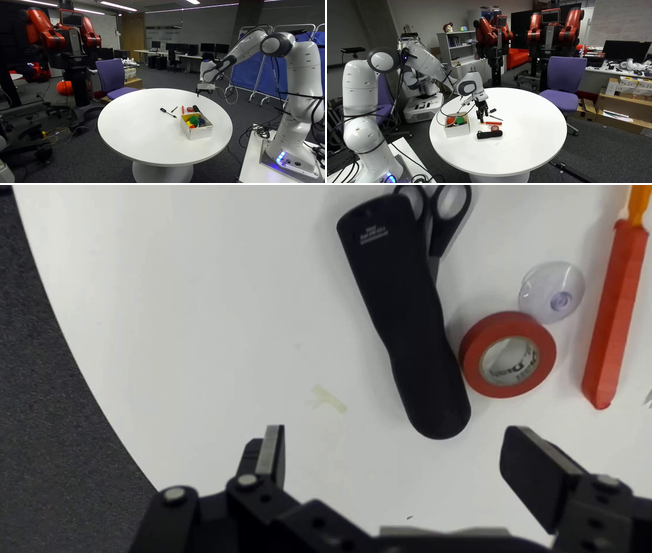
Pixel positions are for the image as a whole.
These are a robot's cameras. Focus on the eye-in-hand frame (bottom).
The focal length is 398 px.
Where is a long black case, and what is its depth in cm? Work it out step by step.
Position in the image: (406, 314)
Edge pixels: (376, 331), (440, 307)
Apparent span = sqrt((440 - 376)^2 + (331 - 307)^2) = 68 px
Real span: about 4.7 cm
Depth = focal length * real span / apparent span = 398 * 4.7 / 68 = 27.5 cm
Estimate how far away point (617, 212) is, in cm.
26.0
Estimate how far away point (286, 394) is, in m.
0.350
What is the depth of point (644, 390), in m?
0.321
